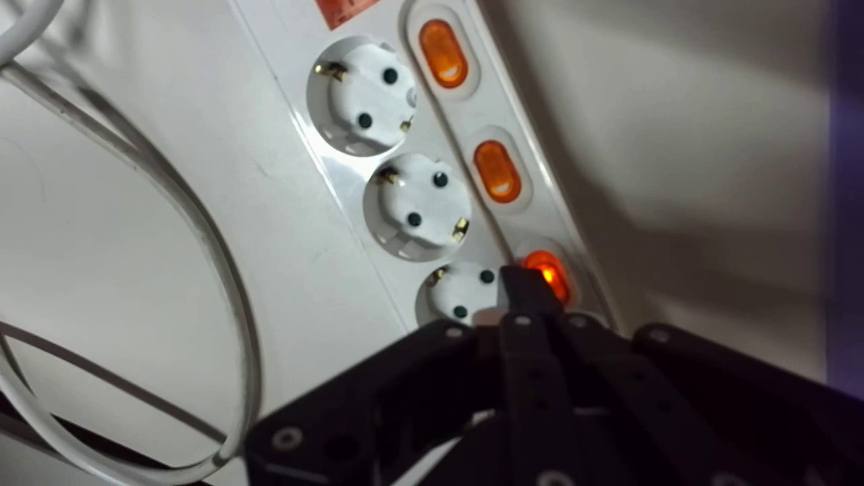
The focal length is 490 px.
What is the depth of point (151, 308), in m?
0.261
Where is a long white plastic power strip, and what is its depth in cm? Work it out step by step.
Location: (388, 68)
Endpoints: (340, 206), (524, 111)
Apparent span = √((524 − 340)² + (206 − 111)²) = 207 px
Physical span ≈ 7.6 cm
Distance from the camera = focal length × physical span / apparent span = 490 × 7.6 / 207 = 18.0 cm
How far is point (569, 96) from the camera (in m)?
0.190
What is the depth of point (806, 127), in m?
0.175
